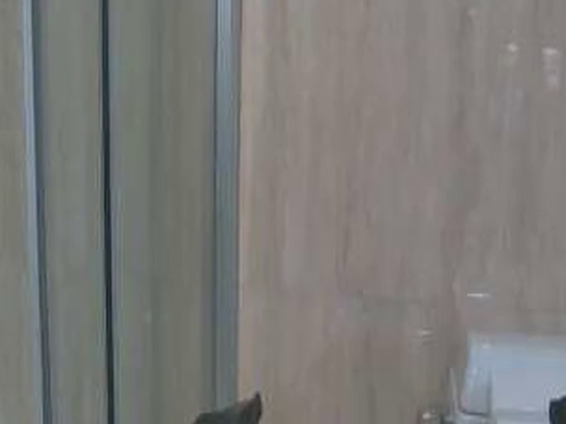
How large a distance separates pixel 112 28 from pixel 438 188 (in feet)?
1.76

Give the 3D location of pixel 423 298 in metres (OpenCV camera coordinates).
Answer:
(0.236, 0.110, 0.992)

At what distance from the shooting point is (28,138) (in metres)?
0.66

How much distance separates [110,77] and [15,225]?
1.657ft

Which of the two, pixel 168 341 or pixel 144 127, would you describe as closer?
pixel 144 127

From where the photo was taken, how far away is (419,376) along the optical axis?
1000 millimetres

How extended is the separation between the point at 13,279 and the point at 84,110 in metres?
0.53

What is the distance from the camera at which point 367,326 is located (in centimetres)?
101.1

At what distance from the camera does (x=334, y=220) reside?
100.9 cm

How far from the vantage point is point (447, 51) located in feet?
3.10

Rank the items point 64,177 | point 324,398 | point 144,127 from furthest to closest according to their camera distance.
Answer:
point 324,398
point 144,127
point 64,177

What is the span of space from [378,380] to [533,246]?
1.021 ft

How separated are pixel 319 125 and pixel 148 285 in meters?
0.34

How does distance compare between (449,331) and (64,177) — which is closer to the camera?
(64,177)

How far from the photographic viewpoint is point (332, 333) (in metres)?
1.02

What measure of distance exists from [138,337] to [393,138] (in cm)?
45.4

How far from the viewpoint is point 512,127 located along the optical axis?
940 millimetres

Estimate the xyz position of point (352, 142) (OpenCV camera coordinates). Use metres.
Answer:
(0.116, -0.086, 0.991)

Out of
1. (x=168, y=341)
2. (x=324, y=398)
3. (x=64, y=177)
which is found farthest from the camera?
(x=324, y=398)

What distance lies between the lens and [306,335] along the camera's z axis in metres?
1.03

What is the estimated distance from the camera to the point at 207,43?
0.98 metres

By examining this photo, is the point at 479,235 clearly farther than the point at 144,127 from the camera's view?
Yes

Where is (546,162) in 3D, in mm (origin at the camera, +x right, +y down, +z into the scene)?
(430, -61, 936)
